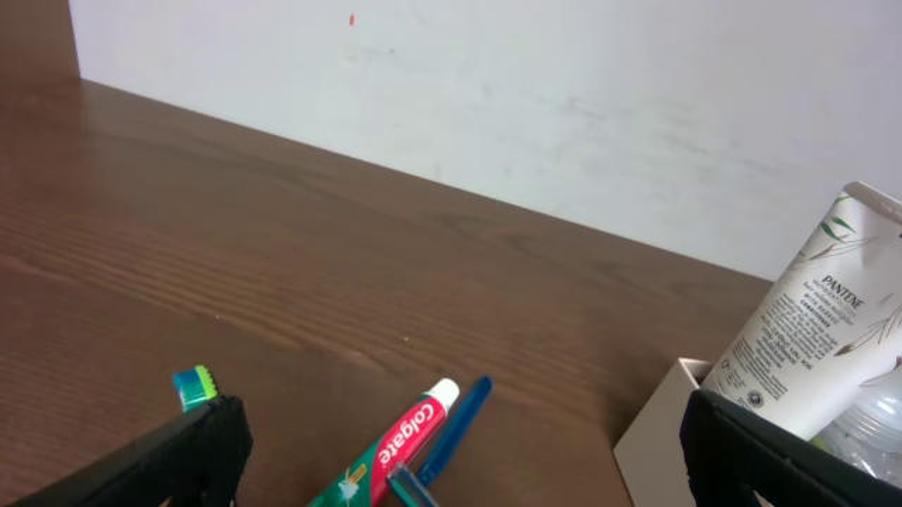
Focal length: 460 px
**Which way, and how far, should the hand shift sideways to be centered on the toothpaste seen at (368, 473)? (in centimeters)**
It comes to 4.5 centimeters left.

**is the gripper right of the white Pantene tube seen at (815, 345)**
nope

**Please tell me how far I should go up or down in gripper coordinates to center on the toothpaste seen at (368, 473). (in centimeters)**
It's 13.7 centimeters down.

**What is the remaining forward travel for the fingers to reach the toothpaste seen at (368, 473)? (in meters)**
Around 0.094 meters to go.

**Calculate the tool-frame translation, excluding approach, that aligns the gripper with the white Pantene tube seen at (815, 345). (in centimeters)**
You'd move 16.2 centimeters right and 5.3 centimeters down.

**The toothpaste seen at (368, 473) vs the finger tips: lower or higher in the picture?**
In the picture, the toothpaste seen at (368, 473) appears lower than the finger tips.

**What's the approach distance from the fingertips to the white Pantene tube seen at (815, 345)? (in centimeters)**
9.4 centimeters along the approach axis.

